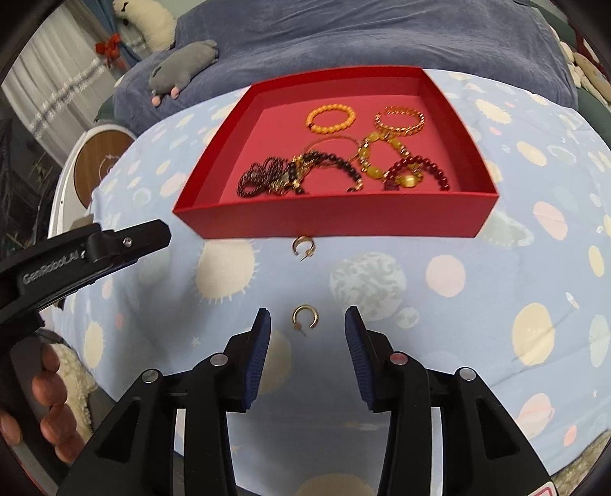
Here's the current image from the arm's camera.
how far between the point at <351, 295> and the point at <379, 173>
Use cm. Digits only.
11.0
how far between the point at <322, 347> and the point at <245, 219>
Use cm. Digits only.
10.8
how far between the point at <431, 261> and the point at <136, 318>
Use cm. Digits only.
27.2
Is it more than 30 centimetres from the camera to the point at <136, 318>? Yes or no?
no
